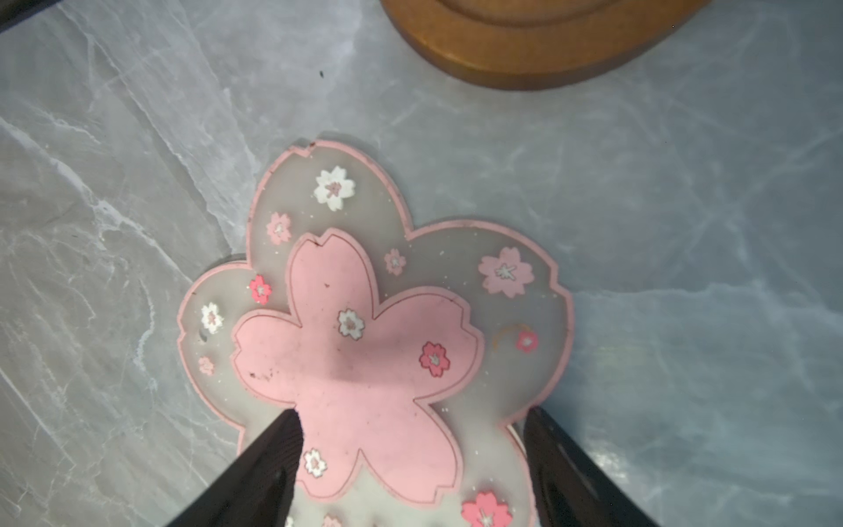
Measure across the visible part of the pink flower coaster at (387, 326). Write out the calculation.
Real span ≈ 15.1 cm
Edges: (182, 306), (554, 383)
Span in the image = √((554 - 182)² + (383 - 306)²) = 380 px
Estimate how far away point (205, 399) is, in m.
0.131
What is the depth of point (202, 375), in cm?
13.1
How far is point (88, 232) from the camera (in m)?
0.140
